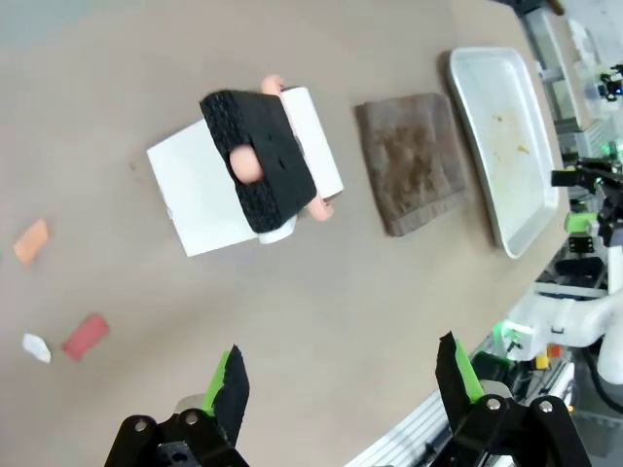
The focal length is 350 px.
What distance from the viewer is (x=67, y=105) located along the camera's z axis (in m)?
0.25

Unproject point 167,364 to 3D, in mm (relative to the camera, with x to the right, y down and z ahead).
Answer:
(-134, 117, 299)

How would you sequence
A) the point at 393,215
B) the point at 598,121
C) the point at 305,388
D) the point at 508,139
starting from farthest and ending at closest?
the point at 598,121
the point at 508,139
the point at 393,215
the point at 305,388

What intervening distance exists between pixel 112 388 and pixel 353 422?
0.957 feet

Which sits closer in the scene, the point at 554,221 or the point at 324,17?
the point at 324,17

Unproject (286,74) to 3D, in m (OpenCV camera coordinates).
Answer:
(-0.027, -0.177, 0.351)

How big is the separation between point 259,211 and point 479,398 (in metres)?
0.14

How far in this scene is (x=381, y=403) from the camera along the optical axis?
1.409ft

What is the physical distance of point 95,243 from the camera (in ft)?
0.87

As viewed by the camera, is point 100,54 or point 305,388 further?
point 305,388

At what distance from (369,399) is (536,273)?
473 millimetres

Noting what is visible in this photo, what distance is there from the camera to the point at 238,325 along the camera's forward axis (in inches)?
13.09

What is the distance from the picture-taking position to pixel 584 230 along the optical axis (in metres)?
0.30

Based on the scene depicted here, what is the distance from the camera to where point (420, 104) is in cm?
42.6

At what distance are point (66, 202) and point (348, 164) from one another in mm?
293

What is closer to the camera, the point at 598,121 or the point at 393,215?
the point at 393,215

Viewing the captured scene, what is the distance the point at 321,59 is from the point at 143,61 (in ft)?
0.65

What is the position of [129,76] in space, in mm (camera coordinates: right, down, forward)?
(-167, -150, 272)

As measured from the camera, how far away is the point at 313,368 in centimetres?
37.6

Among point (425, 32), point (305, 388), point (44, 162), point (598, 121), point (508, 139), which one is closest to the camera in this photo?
point (44, 162)

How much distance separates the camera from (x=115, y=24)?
0.26m

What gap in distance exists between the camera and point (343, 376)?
0.40 metres

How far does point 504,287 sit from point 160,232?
22.04 inches
